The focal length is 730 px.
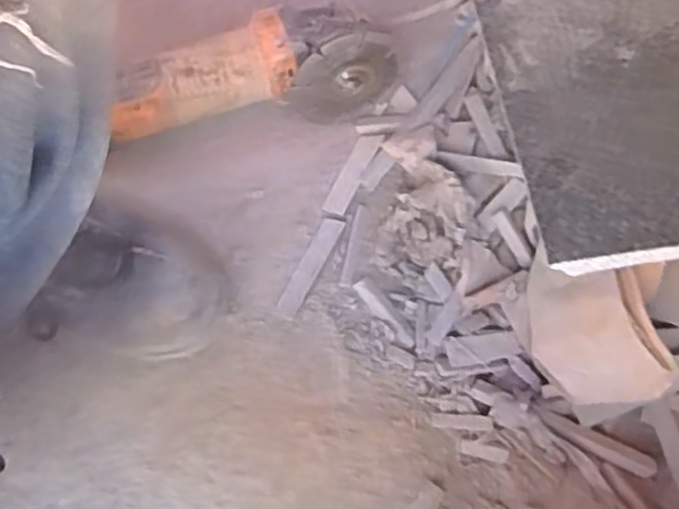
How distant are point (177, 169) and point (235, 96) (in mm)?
87

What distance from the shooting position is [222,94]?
617 mm

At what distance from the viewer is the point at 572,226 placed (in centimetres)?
49.2

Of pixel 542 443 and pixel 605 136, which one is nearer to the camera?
pixel 605 136

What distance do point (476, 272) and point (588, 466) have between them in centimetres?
17.0

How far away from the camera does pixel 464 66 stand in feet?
2.206

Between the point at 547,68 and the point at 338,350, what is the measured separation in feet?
0.910

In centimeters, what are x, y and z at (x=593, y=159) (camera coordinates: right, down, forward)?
(17.2, -6.6, 51.1)

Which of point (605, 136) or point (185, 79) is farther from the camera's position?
point (185, 79)

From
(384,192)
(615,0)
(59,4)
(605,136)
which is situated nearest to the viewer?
(59,4)

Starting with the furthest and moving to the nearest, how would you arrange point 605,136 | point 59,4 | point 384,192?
point 384,192, point 605,136, point 59,4

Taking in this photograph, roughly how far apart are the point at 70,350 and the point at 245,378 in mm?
147

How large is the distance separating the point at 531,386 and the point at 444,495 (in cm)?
11.0

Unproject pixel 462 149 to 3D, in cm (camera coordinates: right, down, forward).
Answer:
(10.7, -9.4, 65.3)

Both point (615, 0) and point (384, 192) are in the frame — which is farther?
point (384, 192)

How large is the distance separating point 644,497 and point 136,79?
1.717 feet

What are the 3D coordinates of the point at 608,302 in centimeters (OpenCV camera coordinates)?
(17.5, 3.0, 49.7)

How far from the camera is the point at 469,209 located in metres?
0.611

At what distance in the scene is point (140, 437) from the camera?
588 millimetres

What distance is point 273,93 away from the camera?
2.060ft

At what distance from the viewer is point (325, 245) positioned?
0.640m

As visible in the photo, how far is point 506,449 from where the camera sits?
0.595 metres

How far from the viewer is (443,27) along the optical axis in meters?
0.706
